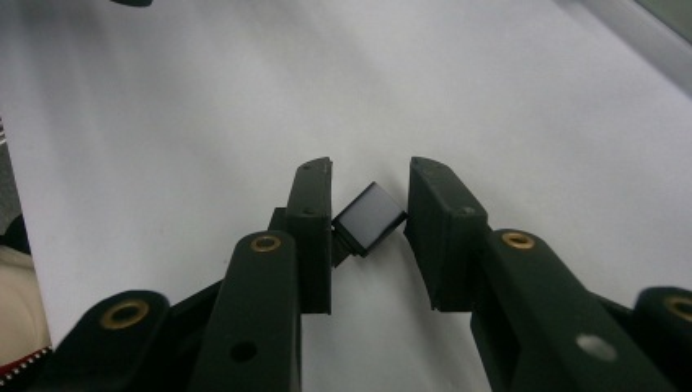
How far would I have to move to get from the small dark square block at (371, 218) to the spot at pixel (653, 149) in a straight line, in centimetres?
Roughly 9.5 cm.

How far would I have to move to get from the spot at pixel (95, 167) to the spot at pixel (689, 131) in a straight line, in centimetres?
Roughly 21.4 cm.

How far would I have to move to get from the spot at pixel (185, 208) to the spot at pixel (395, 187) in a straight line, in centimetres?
Roughly 7.8 cm.

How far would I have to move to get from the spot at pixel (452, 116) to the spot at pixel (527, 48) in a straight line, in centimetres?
Roughly 3.9 cm.

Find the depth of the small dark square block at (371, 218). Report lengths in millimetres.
Roughly 93 mm.

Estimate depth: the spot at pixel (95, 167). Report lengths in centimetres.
Roughly 14.5 cm.

